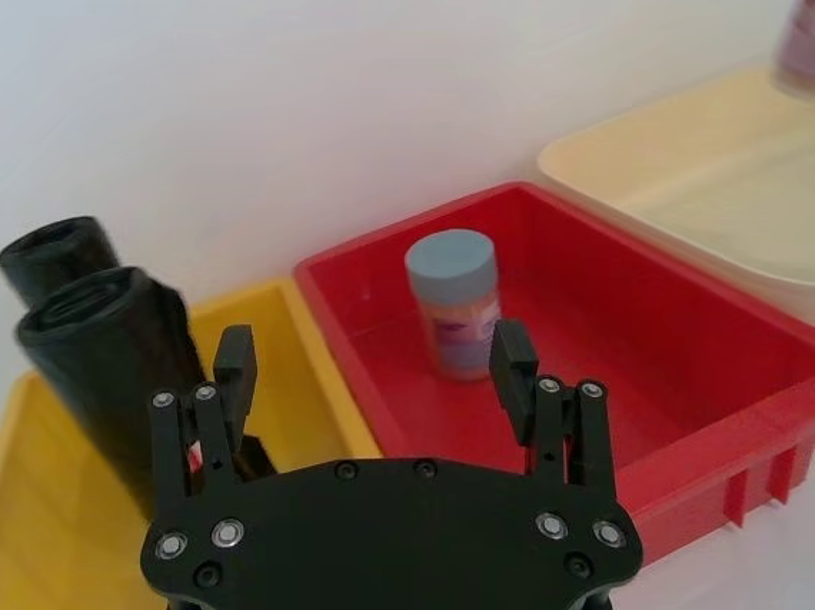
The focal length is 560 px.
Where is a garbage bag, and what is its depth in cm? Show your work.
Location: (116, 369)
Edge pixels: (81, 420), (191, 339)
Size in pixels = √((191 - 81)² + (420 - 339)²) = 137 px
True size ≈ 4.8 cm
Depth = focal length · true size / size in pixels = 560 · 4.8 / 137 = 19.6 cm
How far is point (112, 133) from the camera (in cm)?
33.5
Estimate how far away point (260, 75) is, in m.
0.353
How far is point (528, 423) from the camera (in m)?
0.140
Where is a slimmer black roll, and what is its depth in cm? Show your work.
Location: (55, 250)
Edge pixels: (9, 281), (106, 233)
Size in pixels = √((106 - 9)² + (281 - 233)²) = 108 px
True size ≈ 4.7 cm
Depth = focal length · true size / size in pixels = 560 · 4.7 / 108 = 24.4 cm
